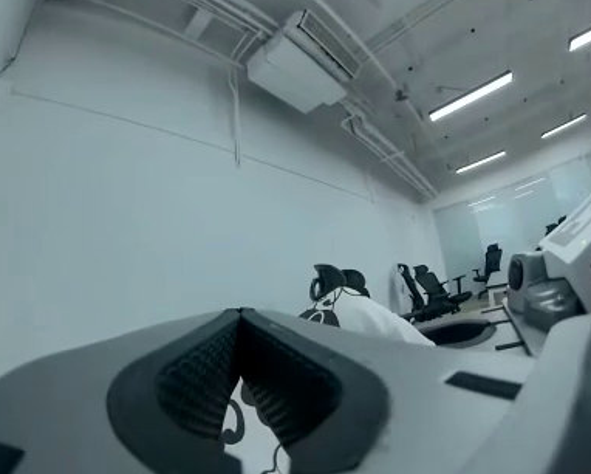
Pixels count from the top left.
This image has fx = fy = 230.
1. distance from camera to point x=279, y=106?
7.4 ft
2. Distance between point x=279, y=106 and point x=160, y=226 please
6.0 ft
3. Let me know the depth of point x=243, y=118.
6.0 ft
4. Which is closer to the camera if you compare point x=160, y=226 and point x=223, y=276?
Point x=160, y=226
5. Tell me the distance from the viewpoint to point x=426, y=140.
15.6 ft
